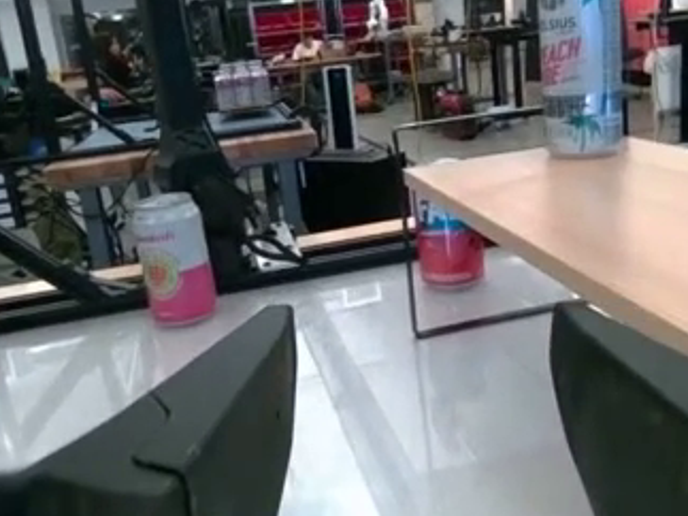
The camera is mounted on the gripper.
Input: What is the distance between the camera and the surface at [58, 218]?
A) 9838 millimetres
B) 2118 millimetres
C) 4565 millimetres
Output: B
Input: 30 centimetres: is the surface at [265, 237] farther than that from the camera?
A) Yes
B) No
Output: A
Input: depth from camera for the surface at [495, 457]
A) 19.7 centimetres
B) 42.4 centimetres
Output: B
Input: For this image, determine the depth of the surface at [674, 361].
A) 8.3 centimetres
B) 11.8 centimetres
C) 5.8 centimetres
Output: A
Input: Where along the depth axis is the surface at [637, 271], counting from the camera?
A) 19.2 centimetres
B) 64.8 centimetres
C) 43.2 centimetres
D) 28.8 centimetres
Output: D
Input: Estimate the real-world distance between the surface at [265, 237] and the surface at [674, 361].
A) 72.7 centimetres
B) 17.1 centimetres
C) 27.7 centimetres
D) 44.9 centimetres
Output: A
